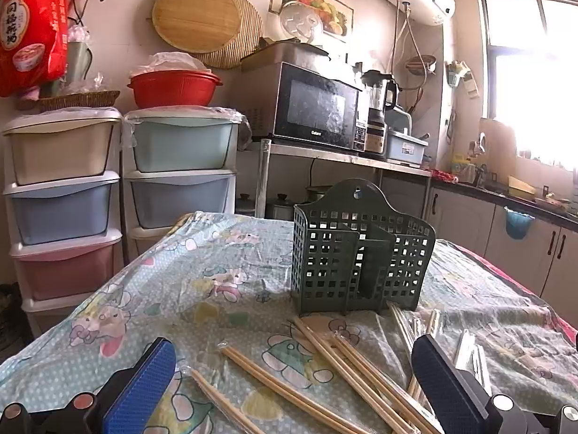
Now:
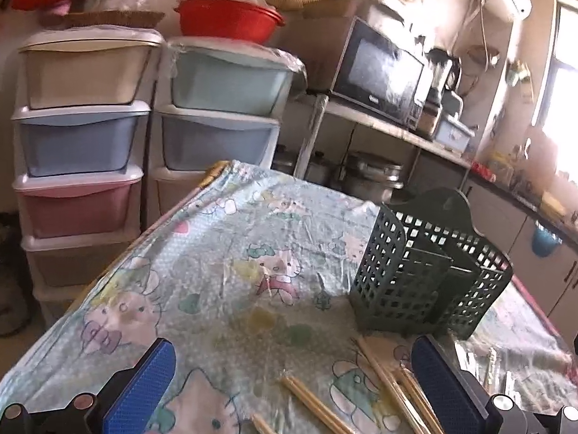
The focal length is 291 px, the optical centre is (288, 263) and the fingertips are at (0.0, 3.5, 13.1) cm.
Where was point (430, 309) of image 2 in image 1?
[358, 284]
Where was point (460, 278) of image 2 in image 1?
[377, 249]
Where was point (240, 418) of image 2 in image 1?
[182, 375]
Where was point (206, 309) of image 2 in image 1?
[165, 311]
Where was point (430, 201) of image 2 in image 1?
[340, 194]
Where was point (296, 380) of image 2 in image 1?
[232, 349]
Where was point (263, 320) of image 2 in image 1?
[208, 312]
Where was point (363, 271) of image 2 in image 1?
[293, 266]
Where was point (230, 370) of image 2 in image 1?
[178, 345]
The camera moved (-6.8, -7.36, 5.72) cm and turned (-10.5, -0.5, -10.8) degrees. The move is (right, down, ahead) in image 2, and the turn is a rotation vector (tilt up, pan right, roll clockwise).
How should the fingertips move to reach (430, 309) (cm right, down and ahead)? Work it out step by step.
Same point in image 1: (358, 284)
Lens distortion: too large to triangulate
Estimated depth ≈ 29.4 cm
Right of the camera ≈ 15.9 cm
Down from the camera ≈ 5.1 cm
Offset = (right, down, depth) − fingertips = (15.9, 5.1, 29.4) − (0.0, 3.5, 13.1) = (15.9, 1.6, 16.3) cm
Would closing now pinch that exact spot? no
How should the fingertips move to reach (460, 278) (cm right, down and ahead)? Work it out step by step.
Same point in image 1: (377, 249)
Lens distortion: too large to triangulate
Estimated depth ≈ 27.3 cm
Right of the camera ≈ 18.5 cm
Down from the camera ≈ 1.6 cm
Offset = (right, down, depth) − fingertips = (18.5, 1.6, 27.3) − (0.0, 3.5, 13.1) = (18.5, -1.9, 14.2) cm
Would closing now pinch that exact spot? no
